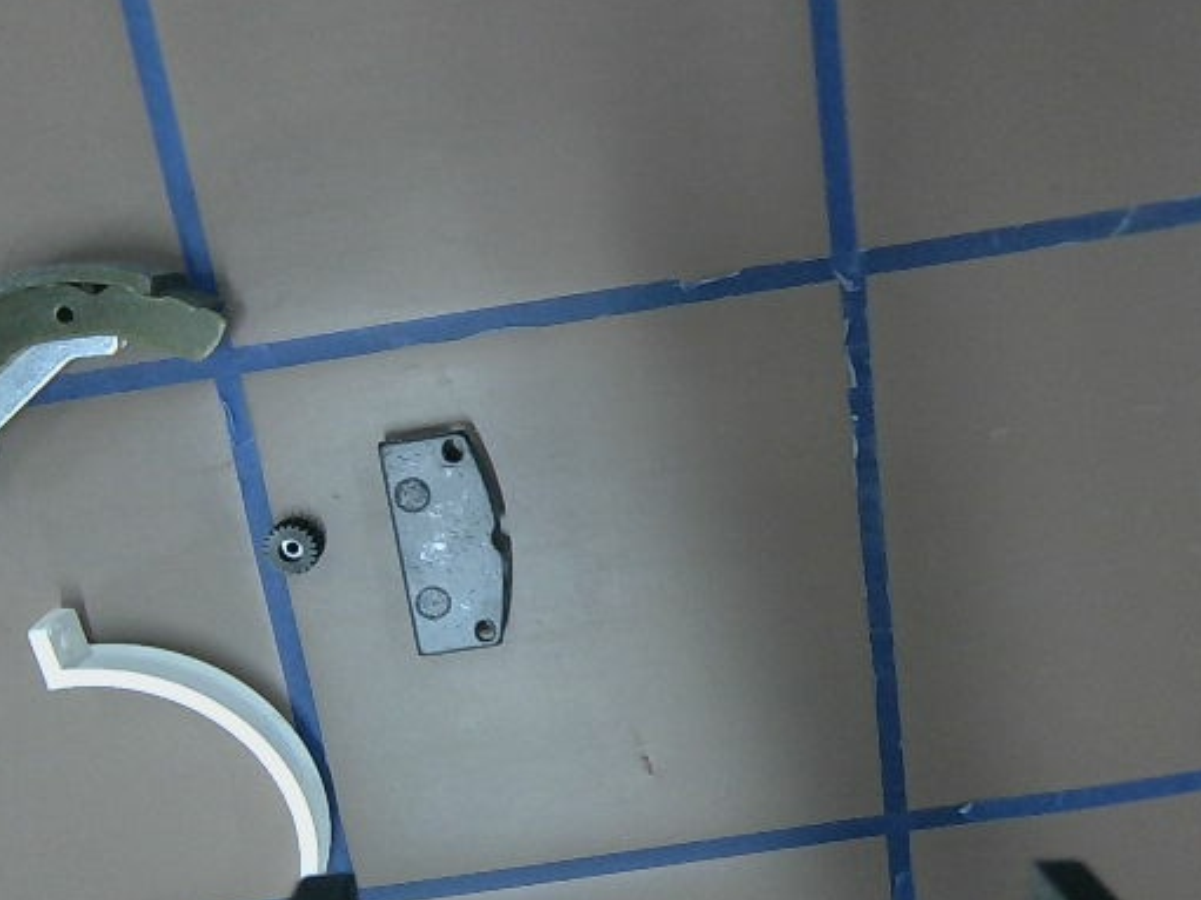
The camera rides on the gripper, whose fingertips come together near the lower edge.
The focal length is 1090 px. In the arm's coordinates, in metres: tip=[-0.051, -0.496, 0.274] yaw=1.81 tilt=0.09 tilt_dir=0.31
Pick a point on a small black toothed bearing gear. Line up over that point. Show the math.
Small black toothed bearing gear: pixel (297, 541)
Going straight down, the gripper lands at: (629, 503)
Error right in the image: about -0.129 m
Error up in the image: about -0.010 m
Image right, in the arm's axes = (cos(yaw), sin(yaw)) = (cos(1.81), sin(1.81)) = (-0.237, 0.972)
Image up, in the arm's axes = (-sin(yaw), cos(yaw)) = (-0.972, -0.237)
Move = error right * image right + error up * image up = -0.129 * (-0.237, 0.972) + (-0.010) * (-0.972, -0.237) = (0.040, -0.123) m
Goal = tip + move = (-0.051, -0.496) + (0.040, -0.123) = (-0.011, -0.619) m
Length of the move = sqrt(0.040^2 + (-0.123)^2) = 0.129 m
Lined up to begin with (within 0.02 m)? 0.129 >= 0.02, so no
